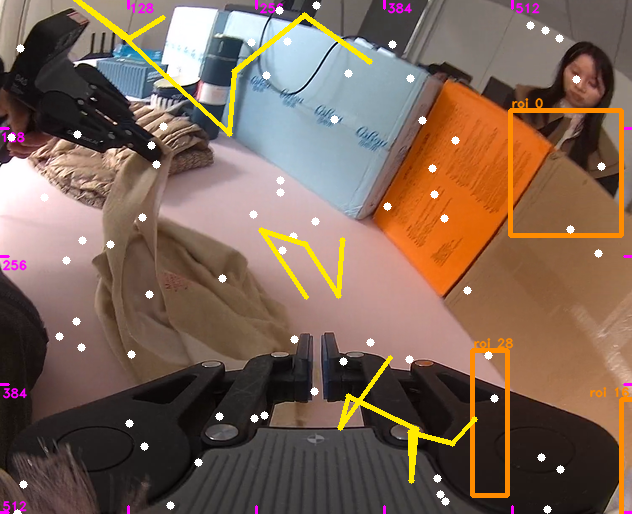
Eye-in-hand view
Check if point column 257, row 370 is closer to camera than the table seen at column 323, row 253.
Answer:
Yes.
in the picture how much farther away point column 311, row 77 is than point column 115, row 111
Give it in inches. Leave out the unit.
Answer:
9.0
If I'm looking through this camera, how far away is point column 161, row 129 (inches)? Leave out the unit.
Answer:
18.4
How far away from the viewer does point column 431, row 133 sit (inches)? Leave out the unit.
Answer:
17.9
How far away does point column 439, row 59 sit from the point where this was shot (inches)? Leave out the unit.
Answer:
134.8
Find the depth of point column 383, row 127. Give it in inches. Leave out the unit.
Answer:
17.9
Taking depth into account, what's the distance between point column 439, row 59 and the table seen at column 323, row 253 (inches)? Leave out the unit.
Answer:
170.4
